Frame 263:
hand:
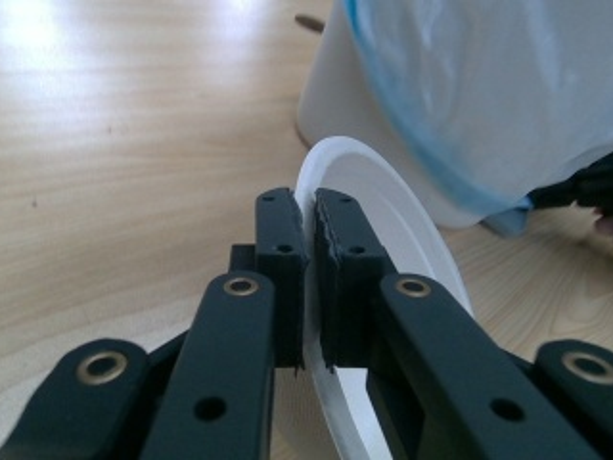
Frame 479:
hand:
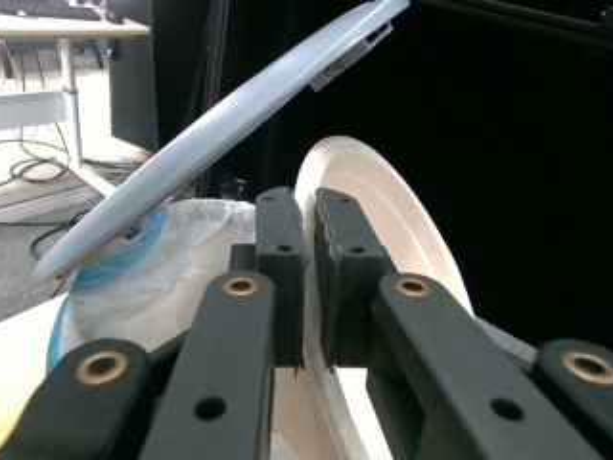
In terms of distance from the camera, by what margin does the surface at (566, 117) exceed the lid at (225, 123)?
About 85.8 cm further away.
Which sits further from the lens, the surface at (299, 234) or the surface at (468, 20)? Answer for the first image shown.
The surface at (468, 20), I'd say.
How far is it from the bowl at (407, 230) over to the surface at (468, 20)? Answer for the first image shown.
Close to 10.9 cm.
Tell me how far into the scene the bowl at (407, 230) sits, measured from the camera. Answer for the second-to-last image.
Around 22.3 cm.
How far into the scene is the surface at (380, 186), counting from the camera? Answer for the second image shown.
The depth is 21.4 cm.
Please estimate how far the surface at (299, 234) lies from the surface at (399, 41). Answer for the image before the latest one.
About 18.2 cm.
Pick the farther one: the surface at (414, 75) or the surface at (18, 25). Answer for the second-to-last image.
The surface at (18, 25) is further.
